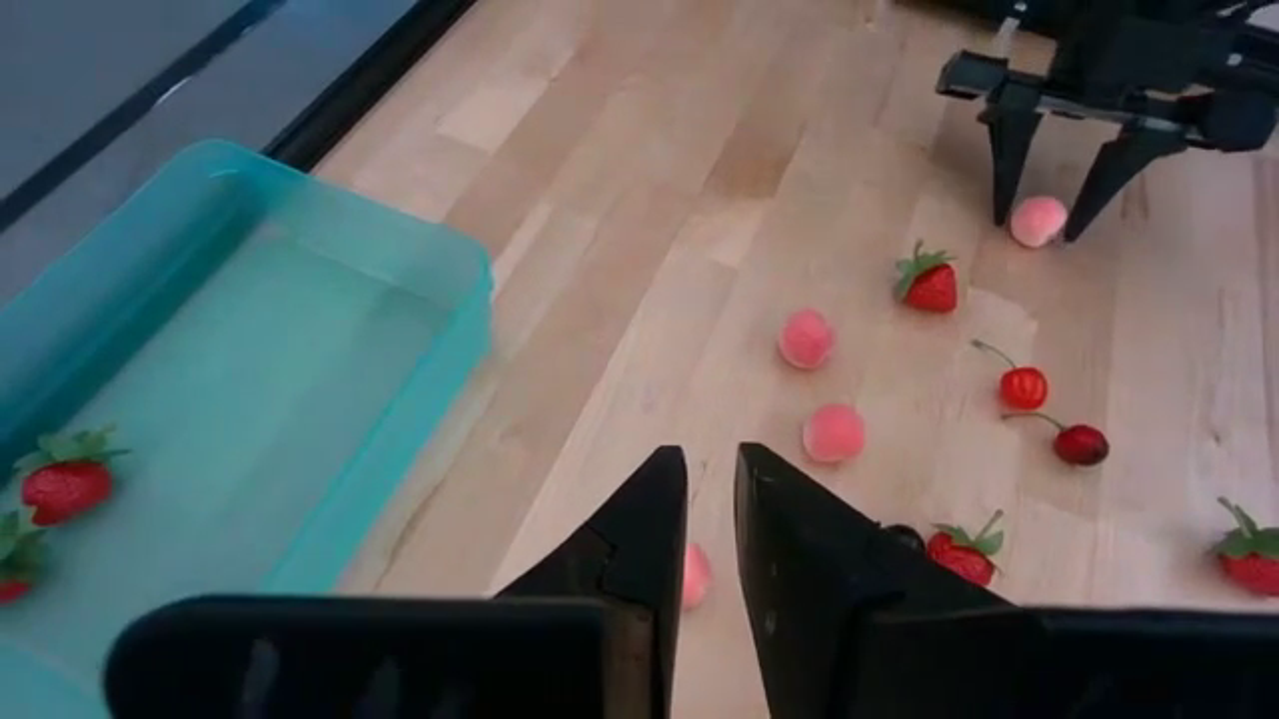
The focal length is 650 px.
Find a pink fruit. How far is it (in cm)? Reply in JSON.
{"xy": [832, 428], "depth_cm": 34.3}
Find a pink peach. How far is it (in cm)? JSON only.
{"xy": [1042, 212], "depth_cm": 42.2}
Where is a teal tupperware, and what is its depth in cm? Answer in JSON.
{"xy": [254, 322], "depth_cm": 36.8}
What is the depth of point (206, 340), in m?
0.36
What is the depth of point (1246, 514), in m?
0.34
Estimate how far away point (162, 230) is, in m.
0.34
